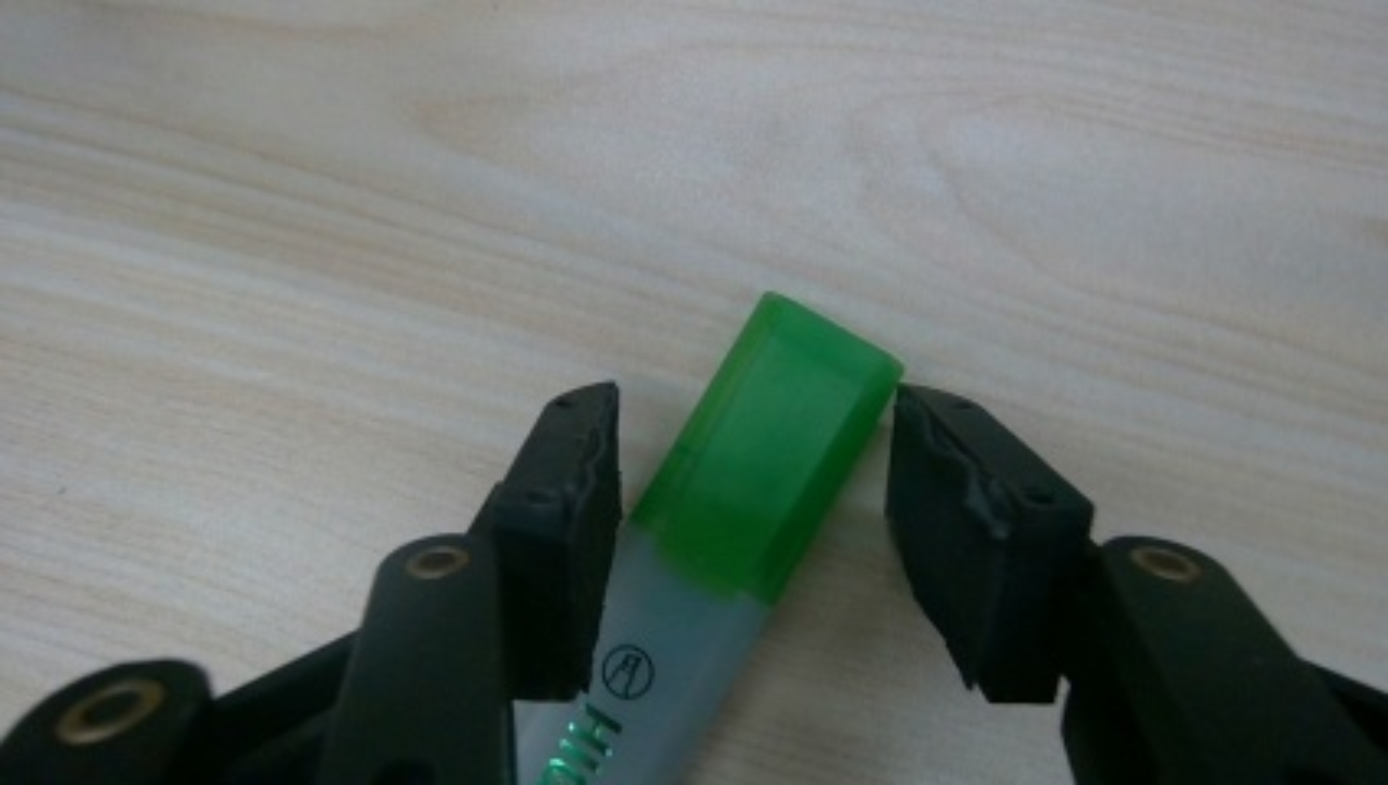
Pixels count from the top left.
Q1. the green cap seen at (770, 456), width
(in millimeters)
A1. To fit around the green cap seen at (770, 456), the fingers should spread 25 mm.

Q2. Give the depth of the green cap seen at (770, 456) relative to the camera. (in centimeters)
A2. The green cap seen at (770, 456) has a depth from the camera of 10.6 cm.

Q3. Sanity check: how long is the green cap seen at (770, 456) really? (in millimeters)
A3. At its longest, the green cap seen at (770, 456) measures roughly 43 mm.

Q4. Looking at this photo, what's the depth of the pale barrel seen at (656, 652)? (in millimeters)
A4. The depth of the pale barrel seen at (656, 652) is 98 mm.

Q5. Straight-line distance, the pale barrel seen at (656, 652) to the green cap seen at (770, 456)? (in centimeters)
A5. In the real scene, the pale barrel seen at (656, 652) and the green cap seen at (770, 456) are separated by 3.2 cm, point to point.

